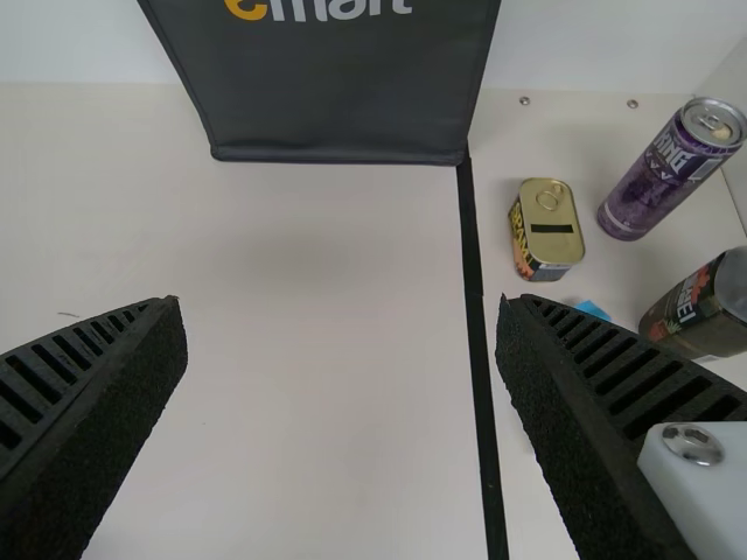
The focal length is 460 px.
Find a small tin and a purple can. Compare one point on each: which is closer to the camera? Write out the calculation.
Small tin: at (549, 239), depth ≈ 45.1 cm
Purple can: at (706, 131), depth ≈ 37.7 cm
Compare the depths: 37.7 < 45.1
Answer: purple can
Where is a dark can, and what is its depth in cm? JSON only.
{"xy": [698, 320], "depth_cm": 36.9}
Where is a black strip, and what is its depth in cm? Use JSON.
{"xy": [470, 239], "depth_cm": 50.3}
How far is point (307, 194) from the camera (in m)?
0.524
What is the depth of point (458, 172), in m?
0.542
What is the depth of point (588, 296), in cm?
47.9
